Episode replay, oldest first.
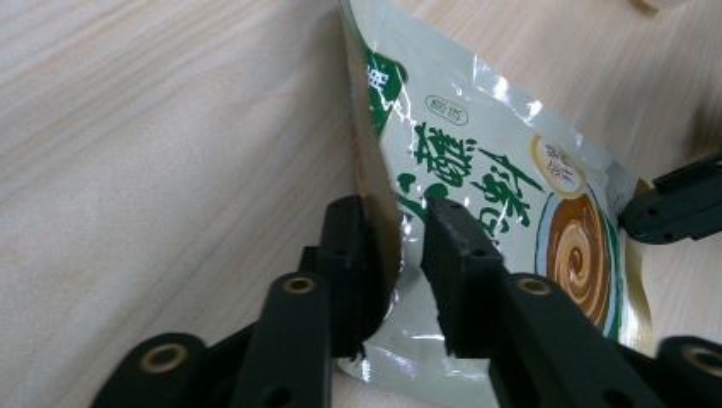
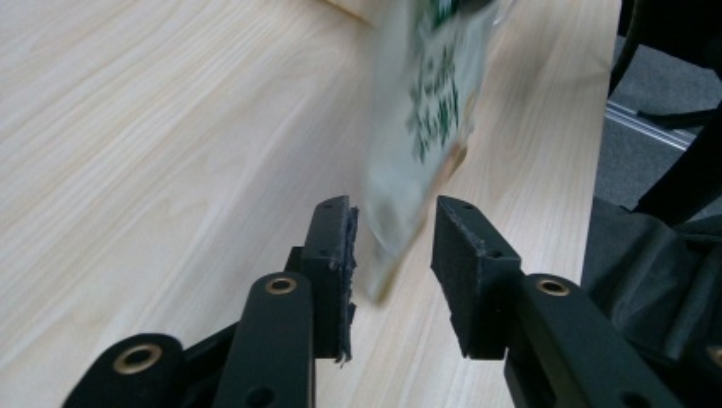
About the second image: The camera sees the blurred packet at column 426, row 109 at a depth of 15cm.
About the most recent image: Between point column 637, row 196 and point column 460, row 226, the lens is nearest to point column 460, row 226.
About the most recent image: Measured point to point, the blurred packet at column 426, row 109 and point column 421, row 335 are 13cm apart.
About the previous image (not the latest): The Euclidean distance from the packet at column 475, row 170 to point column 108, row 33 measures 12cm.
